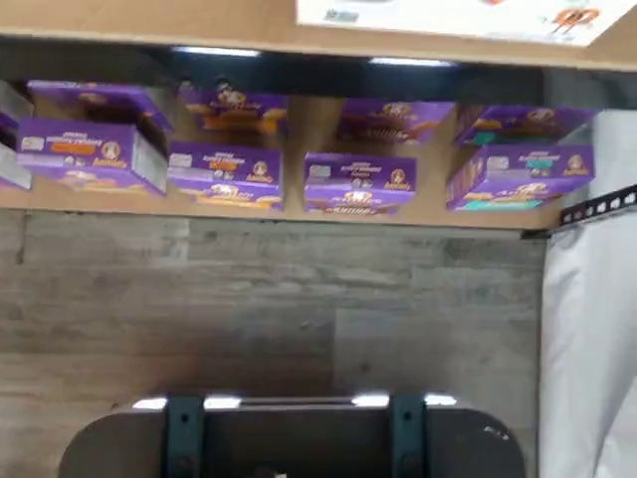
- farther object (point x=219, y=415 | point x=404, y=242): Point x=404, y=242
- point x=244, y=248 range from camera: 101.0 cm
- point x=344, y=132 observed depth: 92.2 cm
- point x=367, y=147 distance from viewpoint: 95.9 cm
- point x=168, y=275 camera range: 100.2 cm
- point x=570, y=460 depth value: 96.6 cm
